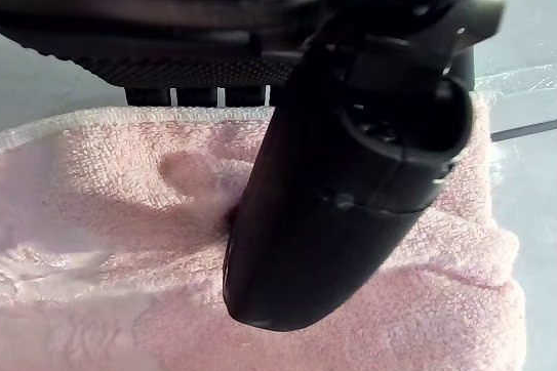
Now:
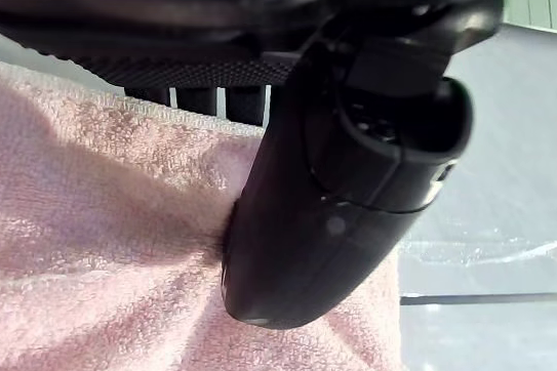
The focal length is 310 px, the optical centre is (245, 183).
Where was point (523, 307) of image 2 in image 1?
out of view
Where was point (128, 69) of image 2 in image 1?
on the gripper
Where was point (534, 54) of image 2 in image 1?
out of view
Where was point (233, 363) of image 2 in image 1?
hidden
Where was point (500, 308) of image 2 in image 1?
out of view
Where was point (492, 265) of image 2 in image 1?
out of view
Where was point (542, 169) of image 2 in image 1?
out of view
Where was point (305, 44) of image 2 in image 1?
on the gripper
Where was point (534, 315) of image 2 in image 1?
out of view
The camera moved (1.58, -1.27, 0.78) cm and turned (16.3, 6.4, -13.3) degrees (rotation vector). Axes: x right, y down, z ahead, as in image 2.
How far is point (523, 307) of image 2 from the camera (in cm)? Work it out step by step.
Same point in image 1: out of view, so can't triangulate
Depth ≈ 21.8 cm
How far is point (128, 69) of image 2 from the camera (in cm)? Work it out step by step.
Same point in image 1: it moves with the camera, so can't triangulate
Depth ≈ 6.9 cm
